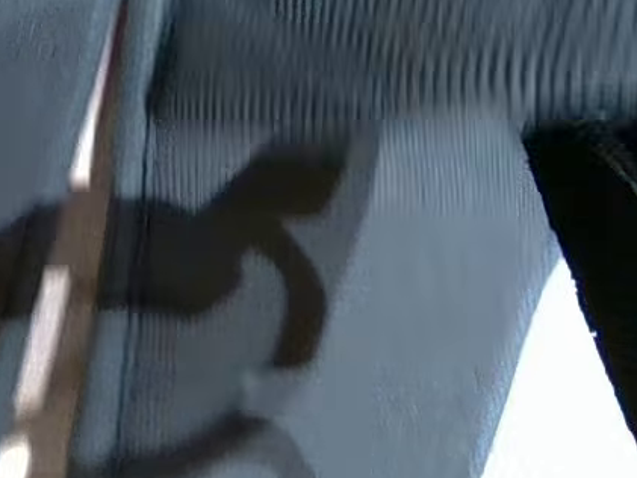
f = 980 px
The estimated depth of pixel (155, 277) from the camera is 143 mm.
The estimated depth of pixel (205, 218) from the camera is 139 mm.
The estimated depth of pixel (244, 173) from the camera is 136 mm.
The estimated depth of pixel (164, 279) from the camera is 144 mm.
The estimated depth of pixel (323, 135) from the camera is 133 mm.
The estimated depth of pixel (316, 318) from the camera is 155 mm.
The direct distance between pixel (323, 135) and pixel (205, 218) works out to 21 mm.
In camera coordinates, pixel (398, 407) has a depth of 170 mm.
